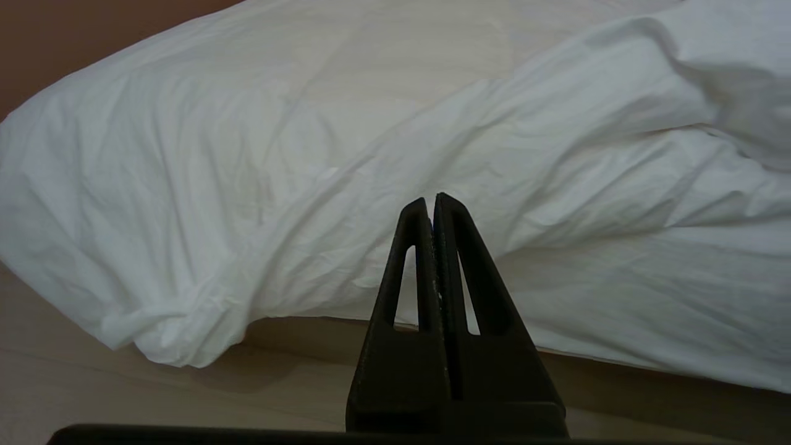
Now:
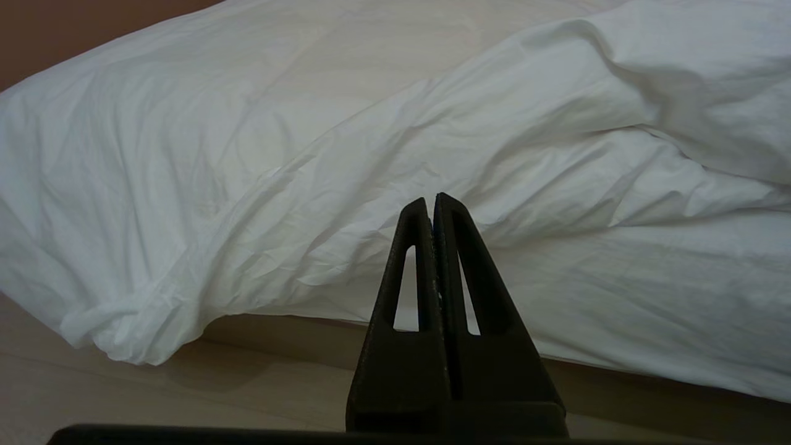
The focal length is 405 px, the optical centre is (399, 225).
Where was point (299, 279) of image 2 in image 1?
[353, 281]
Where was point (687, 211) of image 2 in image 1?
[748, 211]
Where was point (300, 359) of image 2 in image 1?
[327, 360]
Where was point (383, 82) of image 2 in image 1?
[423, 82]
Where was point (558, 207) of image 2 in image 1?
[617, 208]
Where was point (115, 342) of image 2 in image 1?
[162, 345]
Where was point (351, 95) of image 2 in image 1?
[393, 95]
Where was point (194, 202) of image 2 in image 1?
[237, 203]
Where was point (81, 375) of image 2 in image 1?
[108, 377]
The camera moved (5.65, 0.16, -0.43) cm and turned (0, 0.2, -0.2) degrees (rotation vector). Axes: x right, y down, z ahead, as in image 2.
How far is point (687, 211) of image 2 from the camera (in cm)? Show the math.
Same point in image 1: (748, 211)
Lens distortion: small
Corrected for the turn = (748, 211) rotated by (0, -0.2, 0.2) degrees = (746, 212)
Parallax in x = 746 - 687 = 59 px
Pixels from centre = 746 - 399 = 347 px
Depth = (focal length * move right - pixels from centre * move ahead) / parallax = (405 * 5.65 - 347 * (-0.43)) / 59 = (2288.25 - (-149.21)) / 59 = 2437.46 / 59 = 41.3 cm
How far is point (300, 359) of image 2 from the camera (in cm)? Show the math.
Same point in image 1: (327, 360)
Lens distortion: small
Corrected for the turn = (327, 360) rotated by (0, -0.2, 0.2) degrees = (325, 360)
Parallax in x = 325 - 300 = 25 px
Pixels from centre = 325 - 399 = -74 px
Depth = (focal length * move right - pixels from centre * move ahead) / parallax = (405 * 5.65 - (-74) * (-0.43)) / 25 = (2288.25 - 31.82) / 25 = 2256.43 / 25 = 90.3 cm
